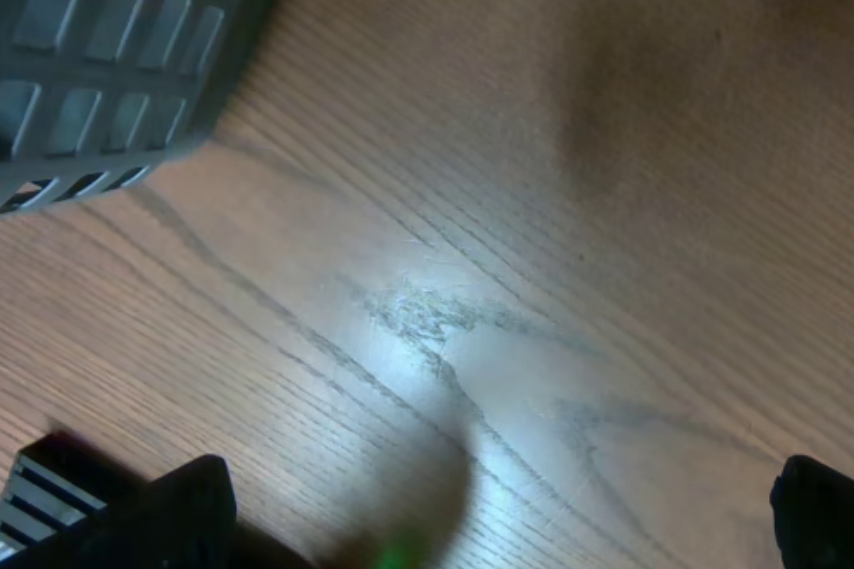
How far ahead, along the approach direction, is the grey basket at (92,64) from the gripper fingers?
The gripper's remaining advance to be level with the grey basket at (92,64) is 9.9 cm.
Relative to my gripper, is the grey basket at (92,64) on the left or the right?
Compared with the jaws, the grey basket at (92,64) is off to the left.
